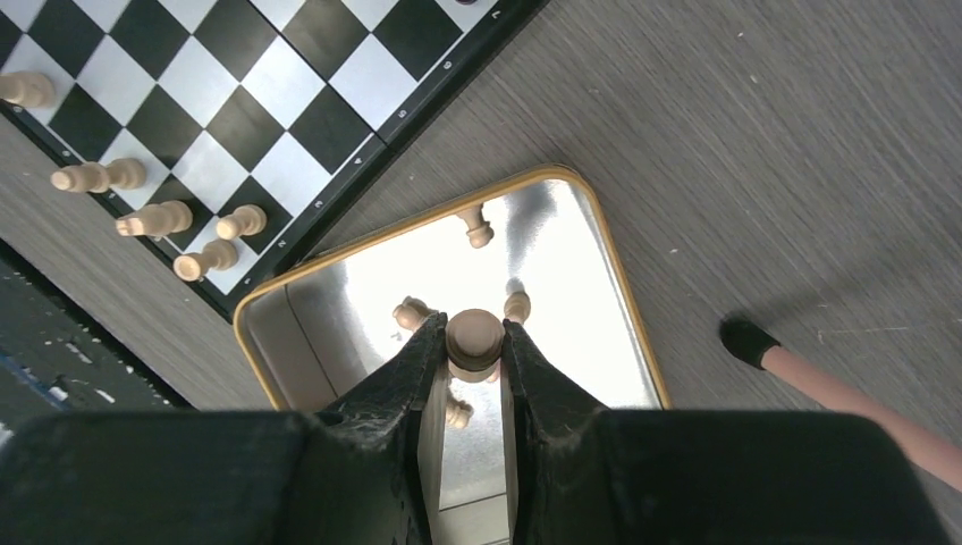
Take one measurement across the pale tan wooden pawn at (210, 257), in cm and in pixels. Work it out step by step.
Real size ≈ 3.2 cm
Opposite edges: (176, 272), (235, 248)
Apparent size = √((235 − 176)² + (272 − 248)²) = 64 px
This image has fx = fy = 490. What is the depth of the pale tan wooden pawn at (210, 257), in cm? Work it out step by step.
Distance from the camera = focal length × real size ÷ apparent size = 490 × 3.2 ÷ 64 = 24.5 cm
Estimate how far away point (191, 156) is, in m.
0.257
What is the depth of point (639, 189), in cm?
25.6
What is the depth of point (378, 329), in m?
0.288
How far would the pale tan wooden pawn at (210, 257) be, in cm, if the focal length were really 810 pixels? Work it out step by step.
Distance from the camera = focal length × real size ÷ apparent size = 810 × 3.2 ÷ 64 = 40.5 cm
